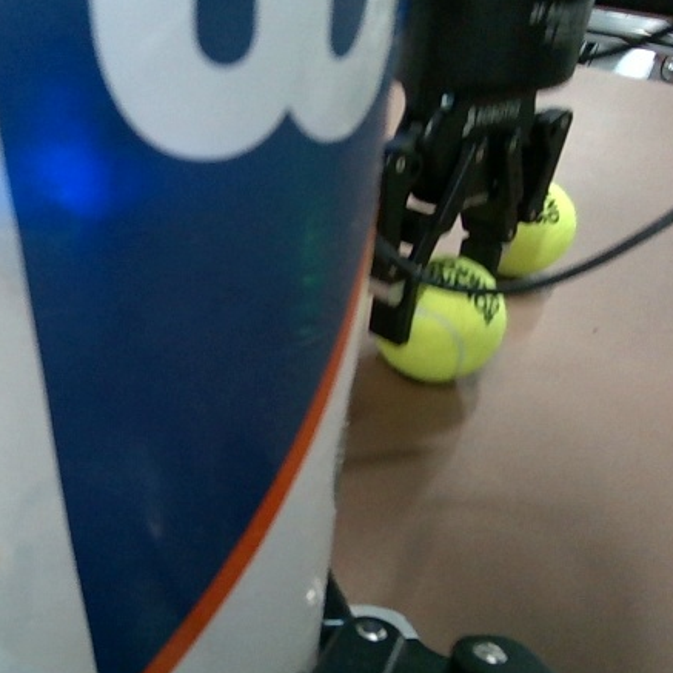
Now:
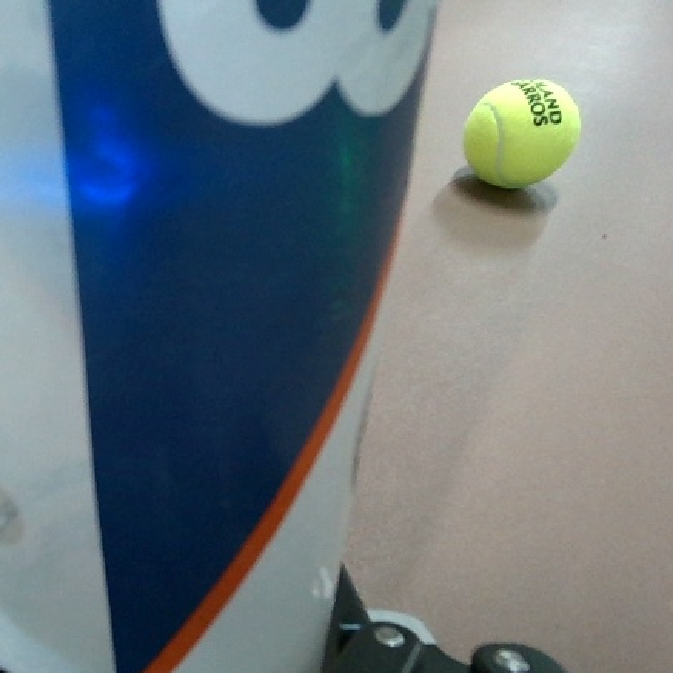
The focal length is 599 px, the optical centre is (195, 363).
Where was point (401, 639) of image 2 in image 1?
on the gripper
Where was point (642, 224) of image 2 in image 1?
[632, 319]
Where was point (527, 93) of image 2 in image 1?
hidden
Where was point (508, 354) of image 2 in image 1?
[504, 449]
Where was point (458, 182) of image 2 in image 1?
hidden
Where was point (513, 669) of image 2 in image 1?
on the gripper
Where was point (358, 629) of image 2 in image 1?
on the gripper
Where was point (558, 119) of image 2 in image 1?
[556, 218]
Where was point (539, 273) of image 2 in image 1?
[535, 366]
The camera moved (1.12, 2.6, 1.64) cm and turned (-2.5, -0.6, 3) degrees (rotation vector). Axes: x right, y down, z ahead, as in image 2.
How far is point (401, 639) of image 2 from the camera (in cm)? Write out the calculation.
In image 1: it moves with the camera, so can't triangulate
Depth: about 10.8 cm
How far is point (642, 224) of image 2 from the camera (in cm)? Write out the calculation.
In image 1: (632, 319)
Lens distortion: small
Without the rotation = (632, 319) rotated by (2.5, 0.6, -3) degrees = (640, 269)
Disparity in y = 269 - 224 = 45 px
Pixels from centre = 269 - 363 = -94 px
Depth = (focal length * move down - pixels from centre * move ahead) / disparity = (599 * 2.6 - (-94) * 1.64) / 45 = (1557.4 - (-154.16)) / 45 = 1711.56 / 45 = 38.0 cm
